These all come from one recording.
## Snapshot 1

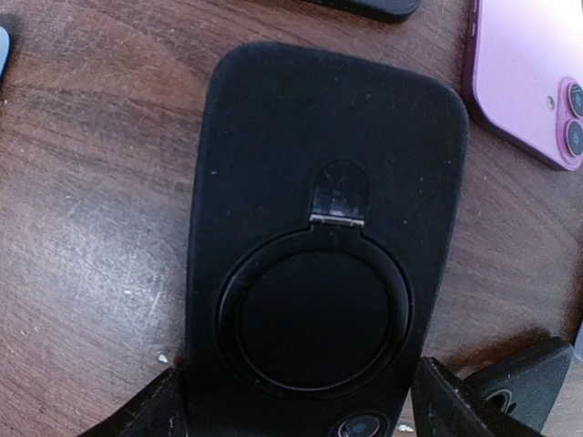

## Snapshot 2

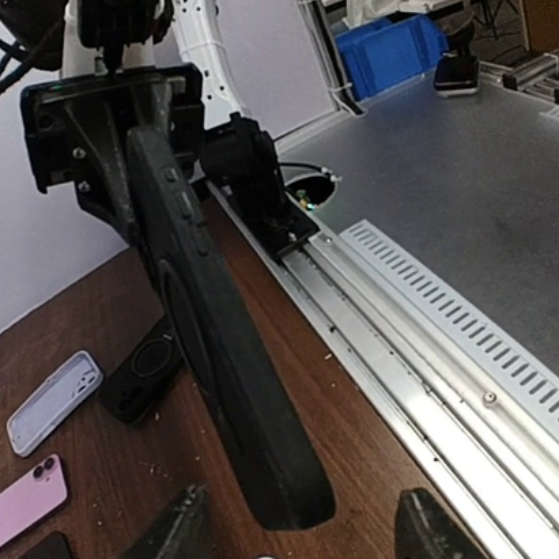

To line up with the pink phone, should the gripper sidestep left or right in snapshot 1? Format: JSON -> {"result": "right"}
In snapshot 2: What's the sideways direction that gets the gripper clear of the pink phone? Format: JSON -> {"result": "right"}
